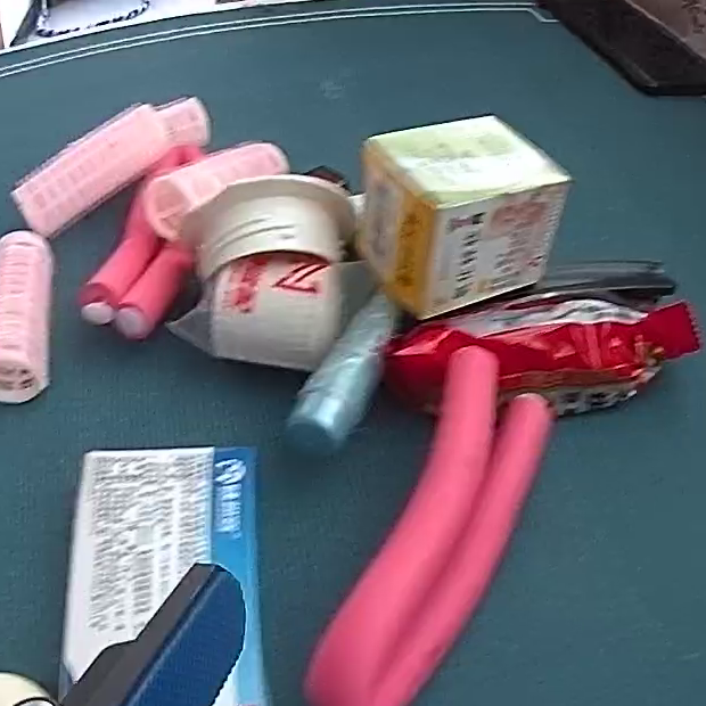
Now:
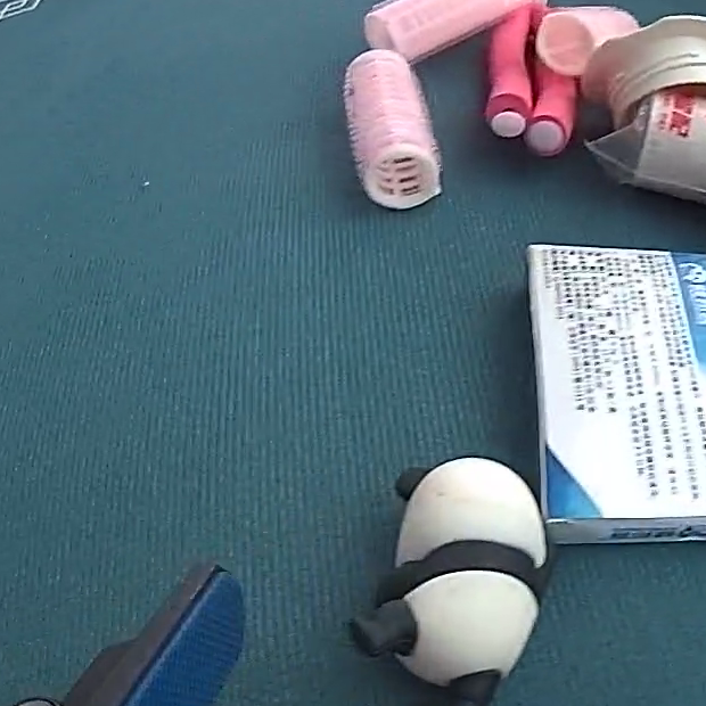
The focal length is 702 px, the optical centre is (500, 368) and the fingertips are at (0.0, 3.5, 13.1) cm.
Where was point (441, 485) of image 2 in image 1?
out of view
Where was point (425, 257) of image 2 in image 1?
[27, 455]
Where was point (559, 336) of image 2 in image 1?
[88, 553]
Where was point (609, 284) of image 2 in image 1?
[141, 493]
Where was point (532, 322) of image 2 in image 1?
[74, 537]
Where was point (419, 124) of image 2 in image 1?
[29, 319]
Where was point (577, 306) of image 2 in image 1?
[108, 520]
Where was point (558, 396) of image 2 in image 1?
[77, 615]
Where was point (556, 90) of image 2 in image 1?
[162, 259]
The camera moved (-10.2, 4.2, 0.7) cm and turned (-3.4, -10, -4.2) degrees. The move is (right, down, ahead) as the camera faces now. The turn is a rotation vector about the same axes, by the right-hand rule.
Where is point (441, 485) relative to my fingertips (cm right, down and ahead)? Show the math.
Match in image 1: out of view, so can't triangulate
Depth by eye ≈ 14.0 cm
Right of the camera = (x - centre x) × depth / focal length = (441 - 500) × 14.0 / 702 = -1.2 cm
Down from the camera = (y - centre y) × depth / focal length = (485 - 368) × 14.0 / 702 = 2.3 cm
Offset = (right, down, depth) - fingertips = (-1.2, 2.3, 14.0) - (0.0, 3.5, 13.1) = (-1.2, -1.2, 0.9) cm
Would the fingertips close on that exact spot? maybe
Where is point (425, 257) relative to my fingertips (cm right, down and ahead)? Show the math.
Match in image 1: (27, 455)
Lens distortion: too large to triangulate
Depth by eye ≈ 21.9 cm
Right of the camera = (x - centre x) × depth / focal length = (425 - 500) × 21.9 / 702 = -2.3 cm
Down from the camera = (y - centre y) × depth / focal length = (257 - 368) × 21.9 / 702 = -3.5 cm
Offset = (right, down, depth) - fingertips = (-2.3, -3.5, 21.9) - (0.0, 3.5, 13.1) = (-2.3, -7.0, 8.8) cm
Would the fingertips close on that exact spot? no
